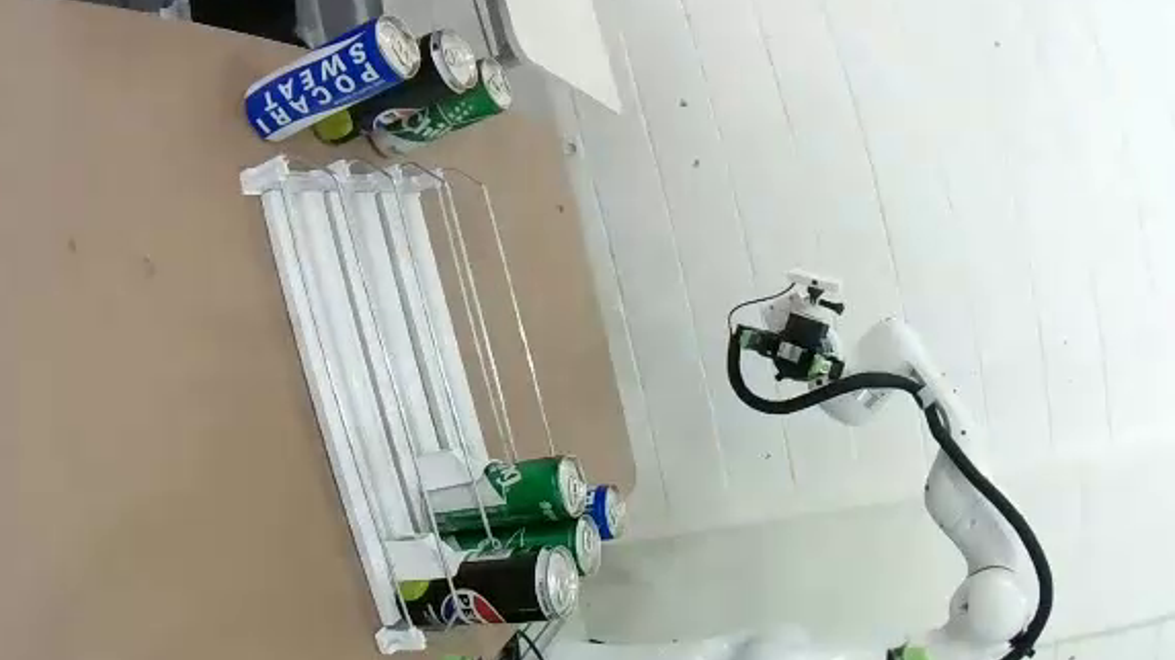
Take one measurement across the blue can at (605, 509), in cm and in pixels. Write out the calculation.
Actual span ≈ 4.9 cm
Edge pixels: (605, 484), (605, 540)
Span in pixels = 540 - 484 = 56 px
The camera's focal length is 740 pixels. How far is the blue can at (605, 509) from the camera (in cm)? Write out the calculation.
Depth = focal length · actual span / span in pixels = 740 · 4.9 / 56 = 64.8 cm
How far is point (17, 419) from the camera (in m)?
0.301
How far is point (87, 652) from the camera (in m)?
0.319
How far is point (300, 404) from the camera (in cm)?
50.9
